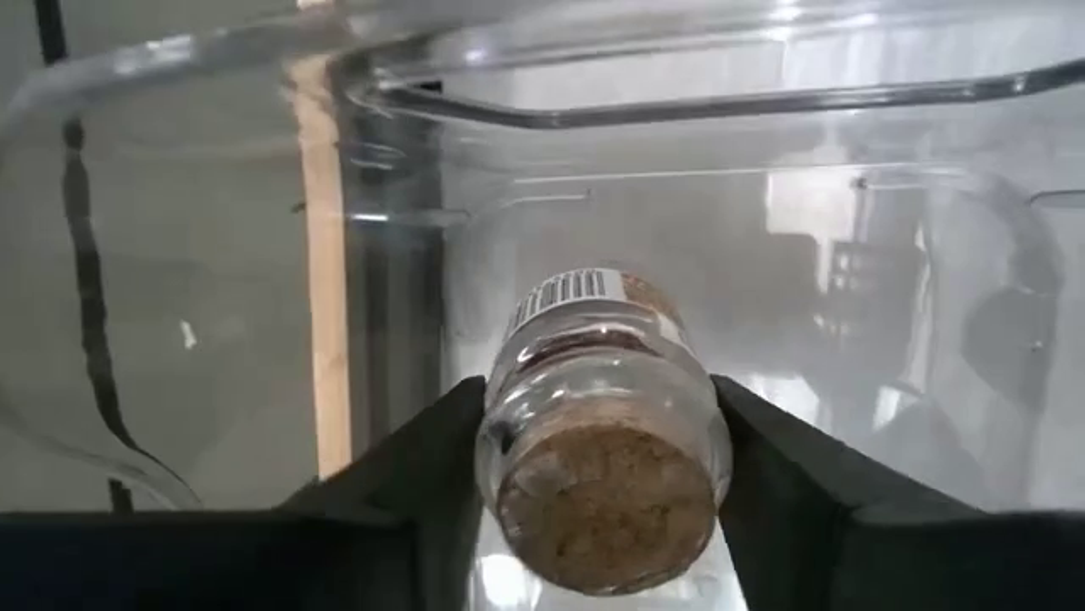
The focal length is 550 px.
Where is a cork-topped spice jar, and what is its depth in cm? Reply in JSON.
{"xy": [604, 442], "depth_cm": 6.9}
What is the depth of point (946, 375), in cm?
13.3
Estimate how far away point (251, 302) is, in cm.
18.6
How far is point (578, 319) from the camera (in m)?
0.090
